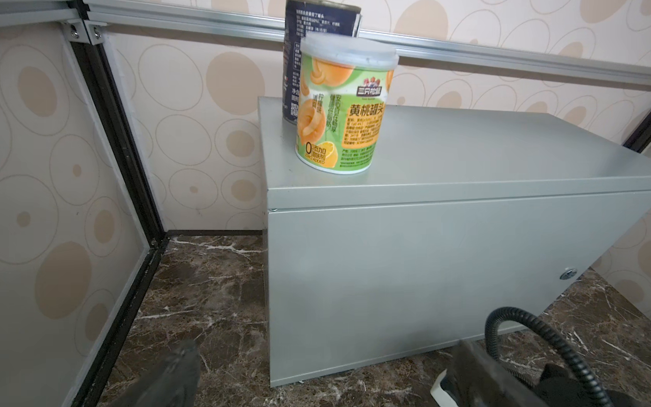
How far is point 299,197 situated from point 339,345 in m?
0.262

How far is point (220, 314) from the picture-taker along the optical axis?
48.2cm

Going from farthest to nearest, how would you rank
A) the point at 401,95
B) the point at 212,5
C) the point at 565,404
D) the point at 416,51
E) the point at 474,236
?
1. the point at 401,95
2. the point at 416,51
3. the point at 212,5
4. the point at 474,236
5. the point at 565,404

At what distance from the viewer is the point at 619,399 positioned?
18.4 cm

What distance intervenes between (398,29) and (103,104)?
531 mm

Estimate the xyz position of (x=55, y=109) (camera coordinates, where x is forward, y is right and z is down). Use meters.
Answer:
(0.375, -0.388, -0.127)

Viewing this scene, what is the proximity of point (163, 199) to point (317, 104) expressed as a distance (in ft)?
1.810

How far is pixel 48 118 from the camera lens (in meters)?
0.364

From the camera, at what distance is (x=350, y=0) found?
1.435ft

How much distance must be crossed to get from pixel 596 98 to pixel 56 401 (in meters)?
1.161

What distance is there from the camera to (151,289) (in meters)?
0.502

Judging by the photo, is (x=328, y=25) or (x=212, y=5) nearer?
(x=328, y=25)

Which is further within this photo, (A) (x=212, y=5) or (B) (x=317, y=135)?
(A) (x=212, y=5)

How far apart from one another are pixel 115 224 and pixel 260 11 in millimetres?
460

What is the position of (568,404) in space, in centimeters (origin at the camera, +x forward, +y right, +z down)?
(19.9, 19.0, 14.6)

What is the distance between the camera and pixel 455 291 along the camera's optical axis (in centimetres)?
36.1

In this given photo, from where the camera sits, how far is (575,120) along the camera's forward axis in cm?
63.3

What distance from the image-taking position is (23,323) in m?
0.325

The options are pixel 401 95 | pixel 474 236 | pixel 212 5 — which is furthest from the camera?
pixel 401 95

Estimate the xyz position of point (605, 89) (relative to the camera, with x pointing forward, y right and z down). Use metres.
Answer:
(0.595, 0.646, -0.245)

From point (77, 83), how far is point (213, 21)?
0.778 feet

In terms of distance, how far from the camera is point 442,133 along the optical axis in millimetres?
332
